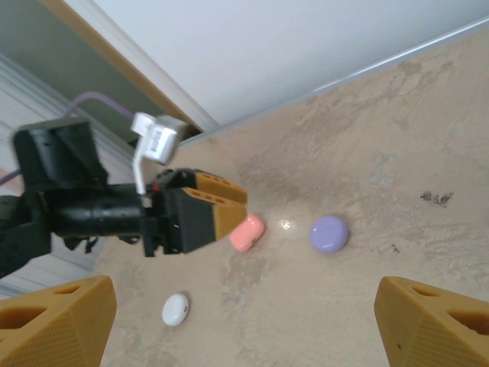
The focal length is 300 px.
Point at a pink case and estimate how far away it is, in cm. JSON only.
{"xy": [247, 232], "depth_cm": 47.2}
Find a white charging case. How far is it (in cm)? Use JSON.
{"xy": [175, 309], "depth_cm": 48.0}
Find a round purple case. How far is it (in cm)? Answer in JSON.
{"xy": [329, 233], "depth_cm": 37.9}
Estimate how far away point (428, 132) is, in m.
0.391
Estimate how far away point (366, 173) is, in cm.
41.8
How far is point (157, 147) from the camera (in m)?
0.276
